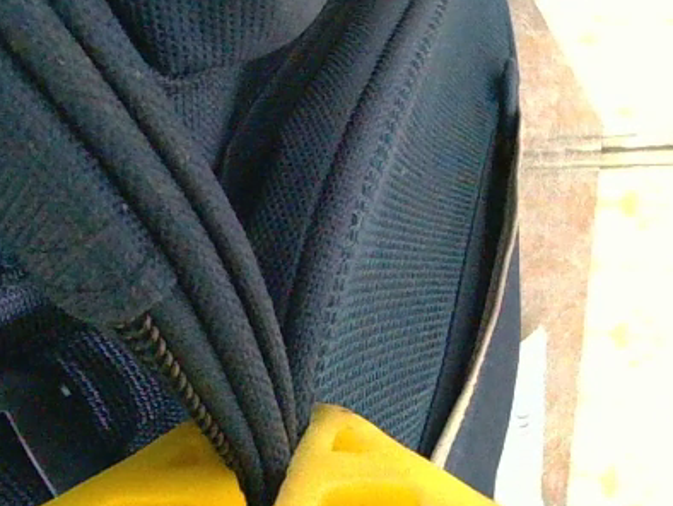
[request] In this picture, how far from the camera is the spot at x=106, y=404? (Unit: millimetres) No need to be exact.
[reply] 105 millimetres
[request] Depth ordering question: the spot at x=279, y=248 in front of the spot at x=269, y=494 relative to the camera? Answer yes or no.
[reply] no
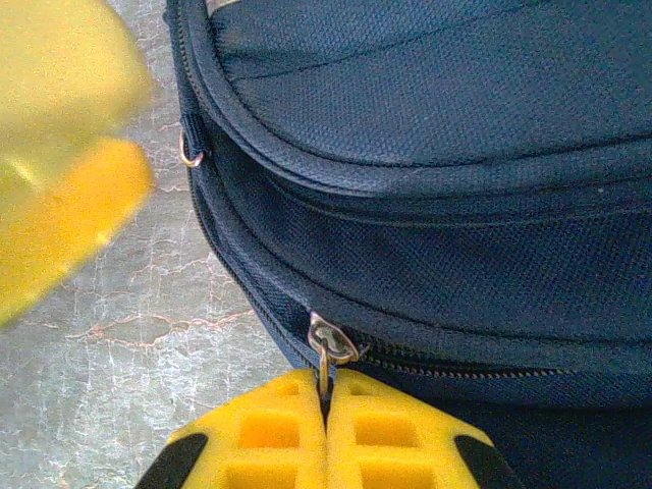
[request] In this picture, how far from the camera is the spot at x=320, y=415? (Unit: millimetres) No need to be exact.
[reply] 70 millimetres
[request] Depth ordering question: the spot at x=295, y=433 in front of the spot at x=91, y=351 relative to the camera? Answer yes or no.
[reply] yes
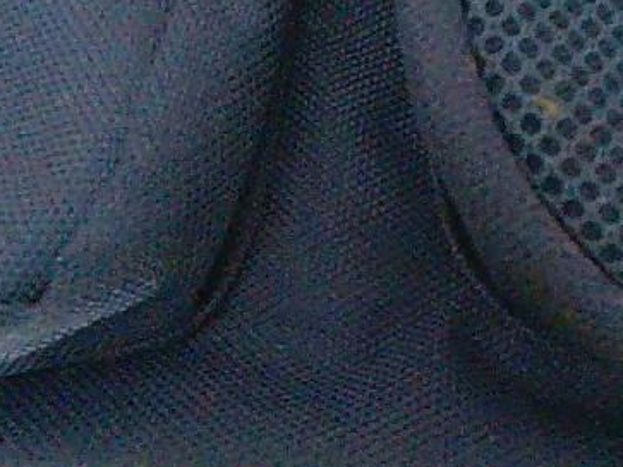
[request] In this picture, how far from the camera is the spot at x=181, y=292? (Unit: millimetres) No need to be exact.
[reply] 67 millimetres
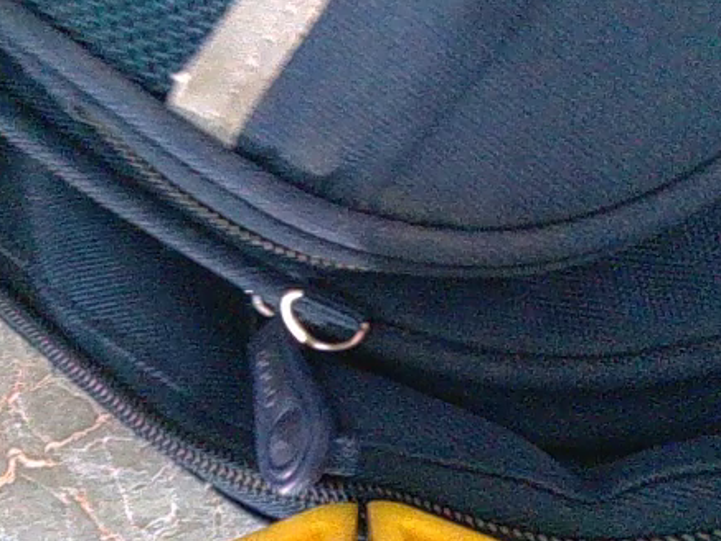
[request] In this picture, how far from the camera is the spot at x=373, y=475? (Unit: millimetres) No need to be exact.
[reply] 93 millimetres
